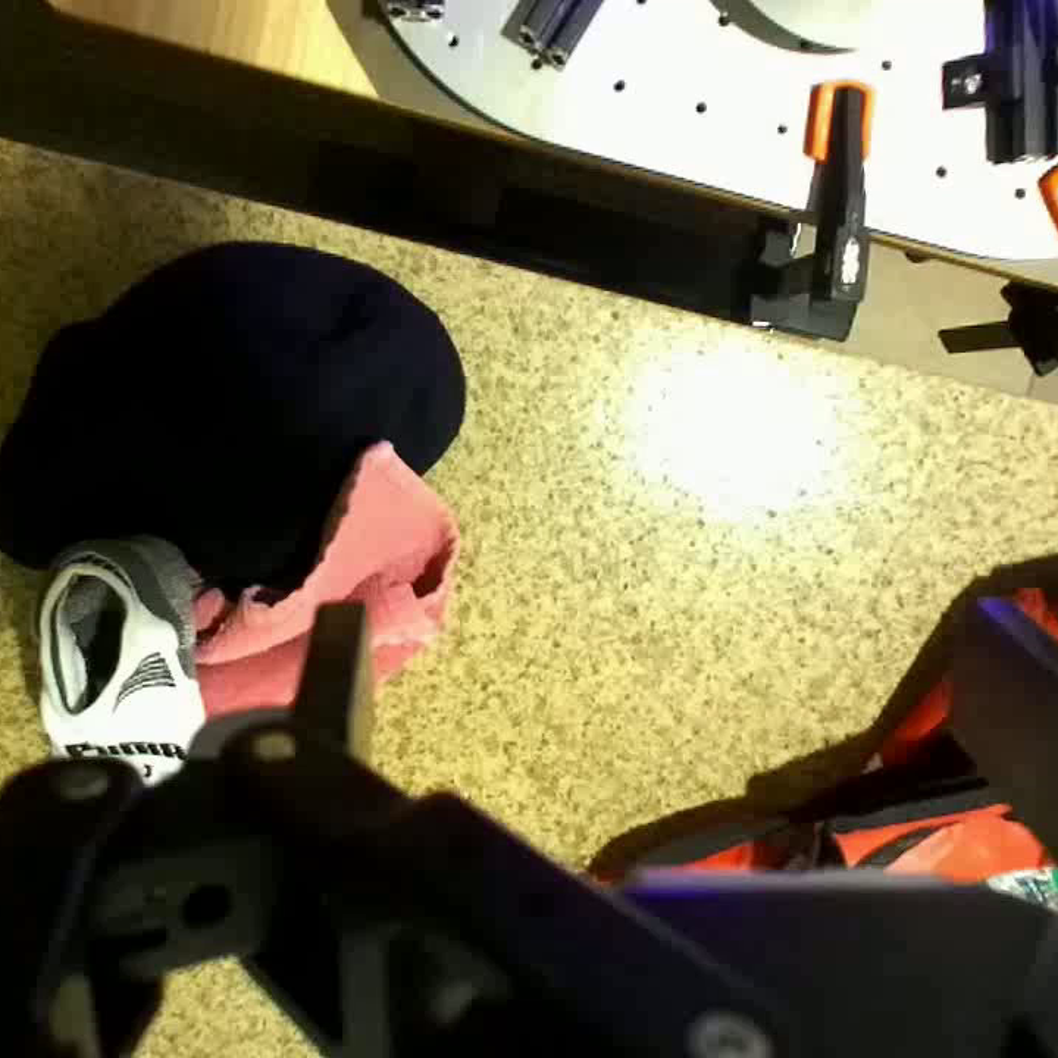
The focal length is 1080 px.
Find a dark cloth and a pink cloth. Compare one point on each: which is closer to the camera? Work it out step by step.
Dark cloth: pixel (266, 362), depth ~ 43.4 cm
Pink cloth: pixel (384, 567), depth ~ 49.0 cm
Comparison: 43.4 < 49.0
Answer: dark cloth
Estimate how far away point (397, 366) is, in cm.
44.6
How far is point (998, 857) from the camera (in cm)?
52.1
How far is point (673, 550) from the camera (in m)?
0.53
